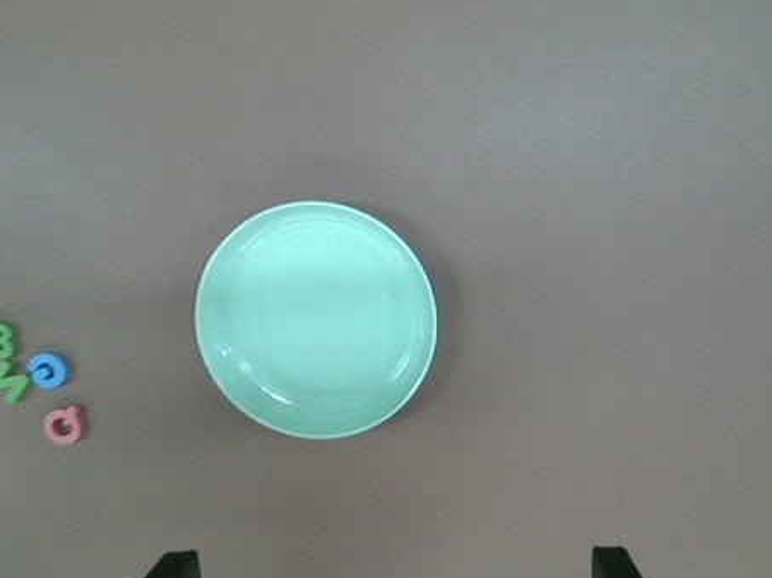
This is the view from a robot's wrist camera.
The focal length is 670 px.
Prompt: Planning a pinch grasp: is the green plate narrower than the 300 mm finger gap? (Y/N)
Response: Y

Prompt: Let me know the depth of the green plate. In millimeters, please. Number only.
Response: 563

